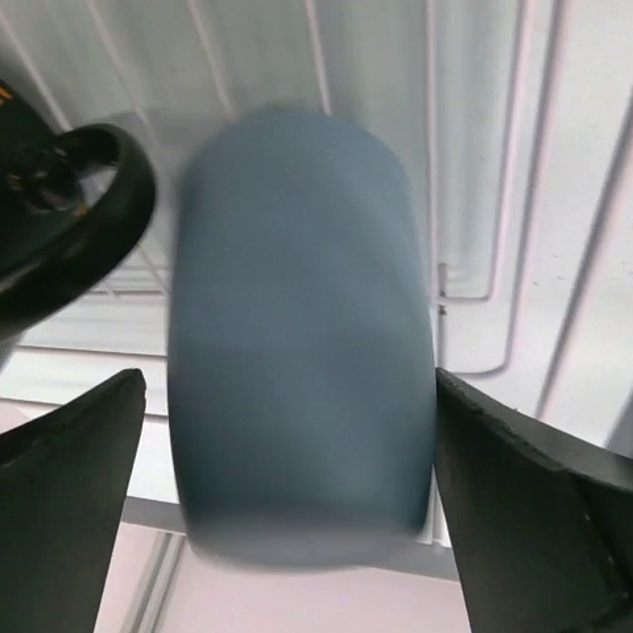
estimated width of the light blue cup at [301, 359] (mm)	63
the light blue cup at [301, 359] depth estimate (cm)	11
